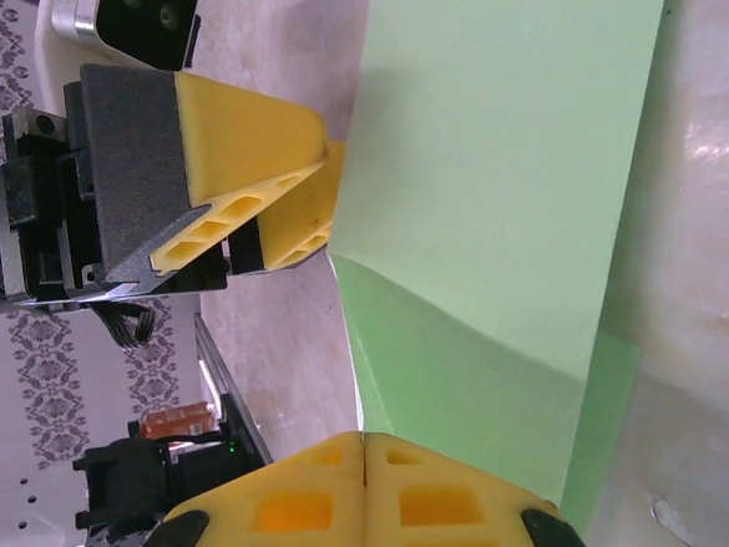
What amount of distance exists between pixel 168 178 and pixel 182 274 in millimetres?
68

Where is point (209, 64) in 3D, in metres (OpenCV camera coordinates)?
(-0.144, -0.194, 0.451)

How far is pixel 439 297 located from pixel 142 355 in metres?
0.686

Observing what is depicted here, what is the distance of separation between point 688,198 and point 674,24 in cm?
3.2

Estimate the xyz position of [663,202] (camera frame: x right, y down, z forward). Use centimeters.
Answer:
(5.8, -1.4, 9.5)

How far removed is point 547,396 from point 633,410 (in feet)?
0.062

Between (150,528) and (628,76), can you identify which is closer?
(628,76)

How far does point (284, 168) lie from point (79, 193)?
0.220ft

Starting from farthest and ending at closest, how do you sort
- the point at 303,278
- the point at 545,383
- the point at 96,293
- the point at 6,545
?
the point at 6,545
the point at 303,278
the point at 96,293
the point at 545,383

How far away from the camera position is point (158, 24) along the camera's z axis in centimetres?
18.3

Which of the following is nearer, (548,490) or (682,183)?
(682,183)

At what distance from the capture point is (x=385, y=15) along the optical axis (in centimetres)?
16.4

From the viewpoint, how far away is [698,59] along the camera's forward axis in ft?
0.284

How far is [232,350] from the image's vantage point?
51.5 cm

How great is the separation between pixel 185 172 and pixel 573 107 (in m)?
0.092

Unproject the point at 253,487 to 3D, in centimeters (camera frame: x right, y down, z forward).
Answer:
(-1.6, 3.1, 7.0)

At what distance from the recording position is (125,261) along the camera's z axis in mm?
128

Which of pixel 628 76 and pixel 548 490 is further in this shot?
pixel 548 490

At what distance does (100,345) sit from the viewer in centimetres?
68.9

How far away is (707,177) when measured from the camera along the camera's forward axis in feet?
0.288

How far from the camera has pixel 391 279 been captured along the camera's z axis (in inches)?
6.26

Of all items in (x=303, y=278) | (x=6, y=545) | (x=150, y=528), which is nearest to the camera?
(x=303, y=278)

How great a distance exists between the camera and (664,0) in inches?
3.55
